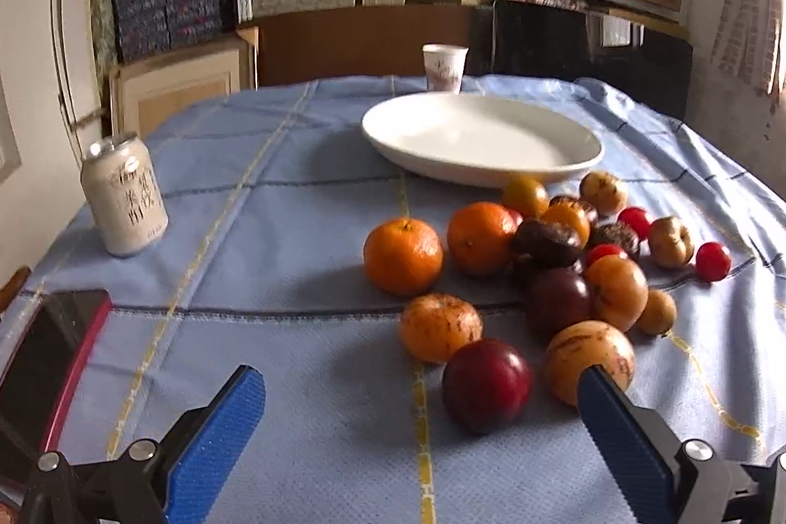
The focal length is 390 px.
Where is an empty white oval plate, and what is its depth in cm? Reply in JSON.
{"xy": [482, 139], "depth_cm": 42.9}
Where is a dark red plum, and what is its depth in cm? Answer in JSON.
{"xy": [485, 394], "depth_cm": 14.6}
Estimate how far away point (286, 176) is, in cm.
35.7
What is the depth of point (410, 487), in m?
0.136
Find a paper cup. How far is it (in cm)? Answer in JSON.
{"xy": [445, 67], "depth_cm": 55.5}
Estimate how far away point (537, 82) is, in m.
0.705
